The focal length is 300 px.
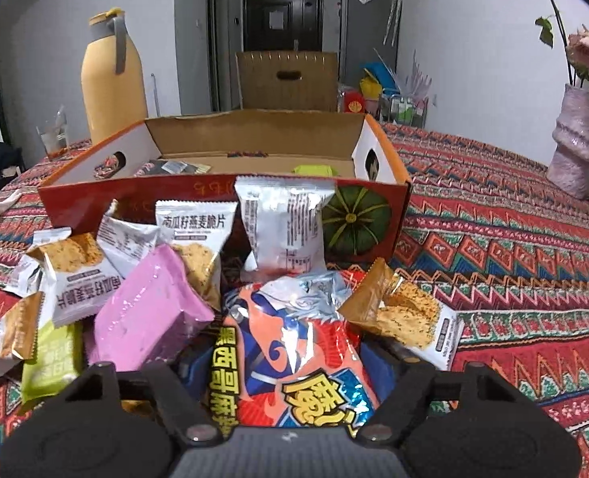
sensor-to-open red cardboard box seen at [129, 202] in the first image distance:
205 mm
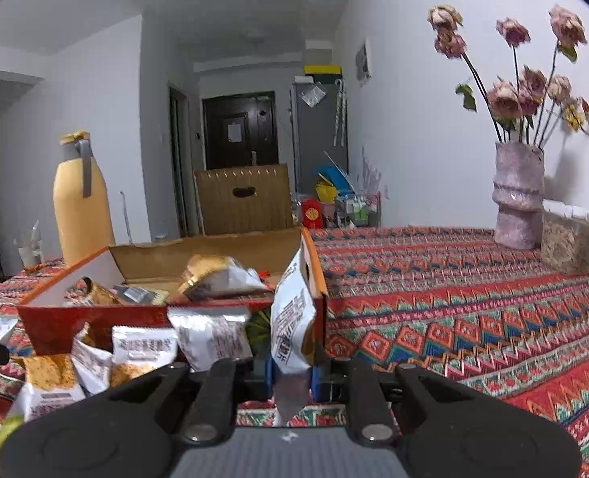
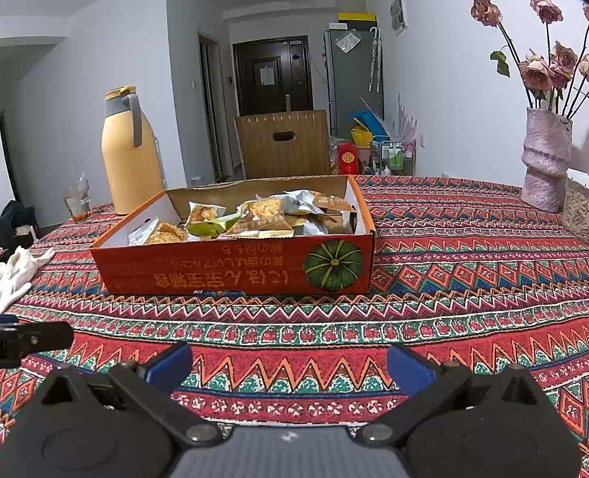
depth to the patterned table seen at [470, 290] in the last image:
290 mm
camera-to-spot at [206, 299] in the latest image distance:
312 mm
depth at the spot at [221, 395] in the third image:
197 mm
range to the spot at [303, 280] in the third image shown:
298 mm
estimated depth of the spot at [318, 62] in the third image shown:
4144 mm
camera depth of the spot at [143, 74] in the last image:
2329 mm
